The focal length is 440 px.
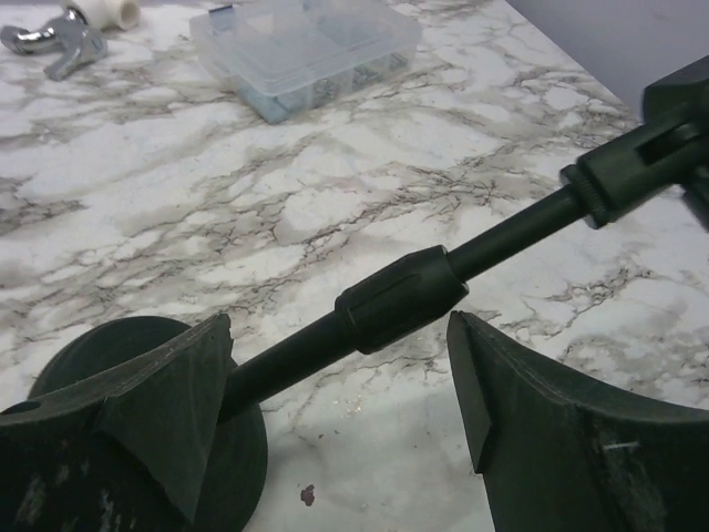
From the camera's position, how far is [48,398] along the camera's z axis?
3.24 inches

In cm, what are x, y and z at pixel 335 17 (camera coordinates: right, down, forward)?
(-2.4, -26.9, 45.9)

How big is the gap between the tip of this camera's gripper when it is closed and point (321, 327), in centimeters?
0.9

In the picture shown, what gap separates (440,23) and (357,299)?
54.4 cm

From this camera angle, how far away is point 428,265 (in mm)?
140

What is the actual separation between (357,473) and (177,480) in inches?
5.71

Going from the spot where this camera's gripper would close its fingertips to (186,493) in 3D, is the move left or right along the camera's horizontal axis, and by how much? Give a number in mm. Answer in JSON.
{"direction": "left", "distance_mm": 39}

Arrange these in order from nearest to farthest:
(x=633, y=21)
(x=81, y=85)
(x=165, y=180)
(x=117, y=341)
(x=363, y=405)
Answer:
(x=117, y=341)
(x=363, y=405)
(x=165, y=180)
(x=81, y=85)
(x=633, y=21)

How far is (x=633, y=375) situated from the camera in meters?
0.28

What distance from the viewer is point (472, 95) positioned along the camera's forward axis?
1.530 ft

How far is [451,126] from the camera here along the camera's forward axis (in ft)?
1.41

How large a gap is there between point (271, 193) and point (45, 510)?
29.9cm

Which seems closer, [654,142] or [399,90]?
[654,142]

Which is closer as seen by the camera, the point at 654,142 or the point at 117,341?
the point at 654,142

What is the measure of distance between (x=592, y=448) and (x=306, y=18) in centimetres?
49.2

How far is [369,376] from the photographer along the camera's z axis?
0.869ft

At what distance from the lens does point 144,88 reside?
412 mm

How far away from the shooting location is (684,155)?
0.398 feet

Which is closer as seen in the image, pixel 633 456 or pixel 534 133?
pixel 633 456

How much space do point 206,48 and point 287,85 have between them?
0.11 meters

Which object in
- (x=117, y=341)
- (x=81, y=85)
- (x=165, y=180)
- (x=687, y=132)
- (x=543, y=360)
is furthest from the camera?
(x=81, y=85)

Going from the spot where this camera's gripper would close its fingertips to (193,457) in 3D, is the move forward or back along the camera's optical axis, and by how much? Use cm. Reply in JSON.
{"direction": "back", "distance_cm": 3.4}

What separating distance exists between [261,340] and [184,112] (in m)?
0.25

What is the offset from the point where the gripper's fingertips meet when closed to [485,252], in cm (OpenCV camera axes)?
(4.6, -2.5, -1.2)

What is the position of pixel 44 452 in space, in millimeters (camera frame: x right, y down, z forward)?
(-46, 27, 63)

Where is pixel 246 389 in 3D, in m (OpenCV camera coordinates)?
(-0.042, 0.046, 0.165)

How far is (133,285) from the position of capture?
284mm
